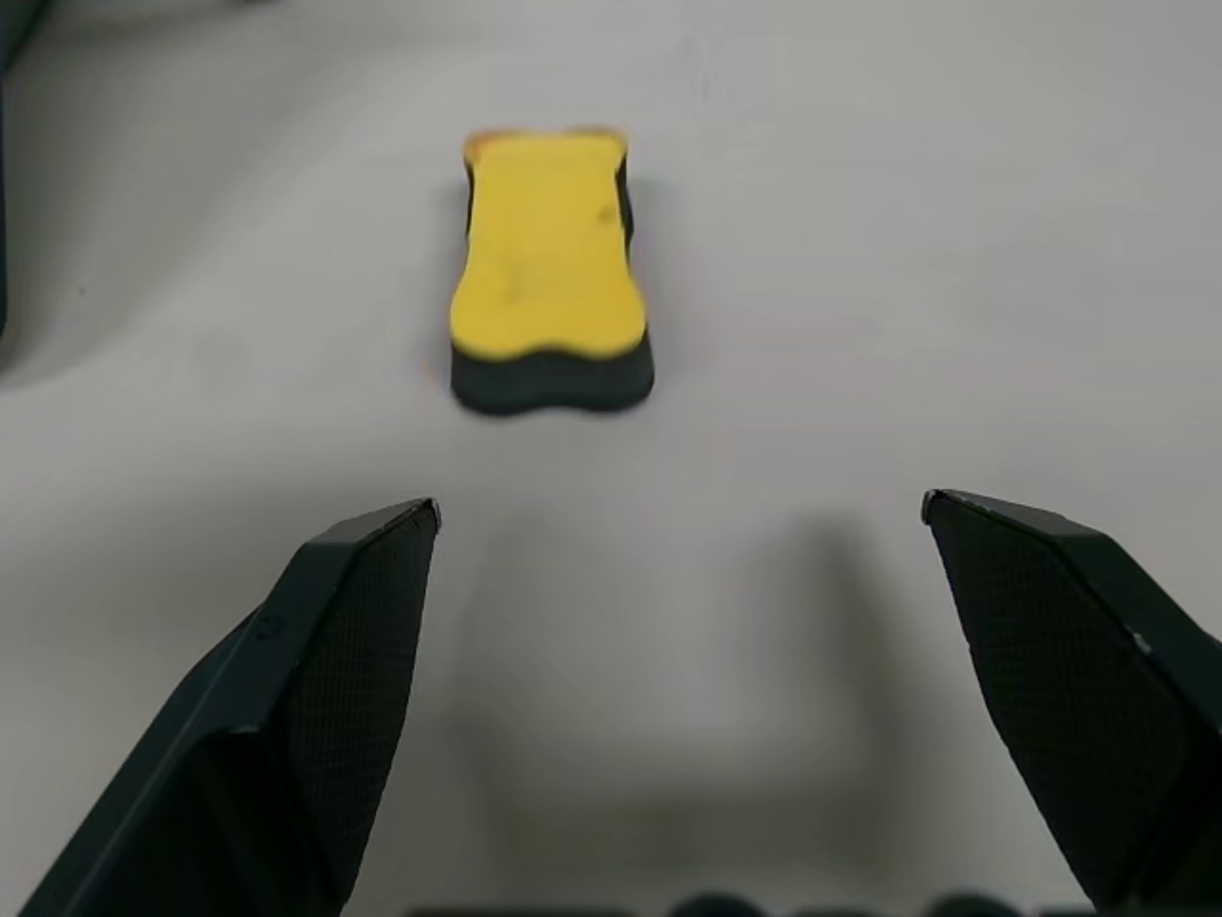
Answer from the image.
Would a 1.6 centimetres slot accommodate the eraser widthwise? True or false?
false
